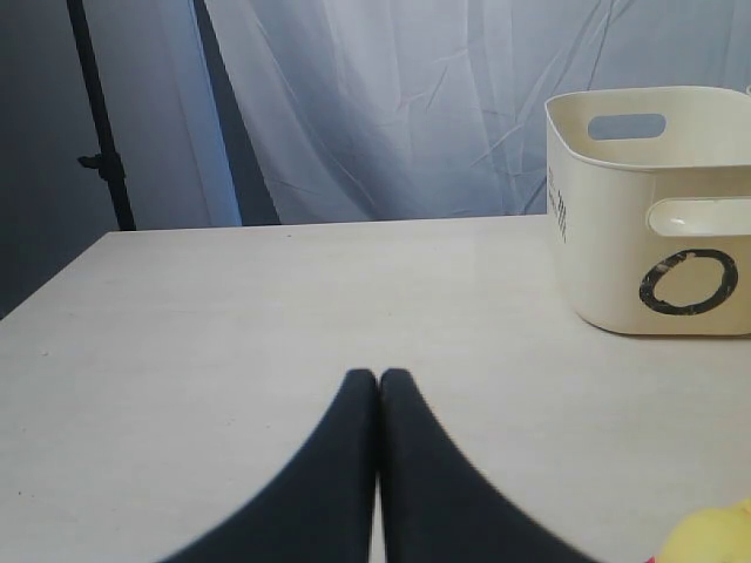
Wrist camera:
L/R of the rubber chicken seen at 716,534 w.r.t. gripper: right
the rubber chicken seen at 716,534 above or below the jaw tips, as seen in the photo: below
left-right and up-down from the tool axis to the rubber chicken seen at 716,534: right 13.8 cm, down 11.8 cm
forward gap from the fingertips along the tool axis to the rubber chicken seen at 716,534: 8.1 cm
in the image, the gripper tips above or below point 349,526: above
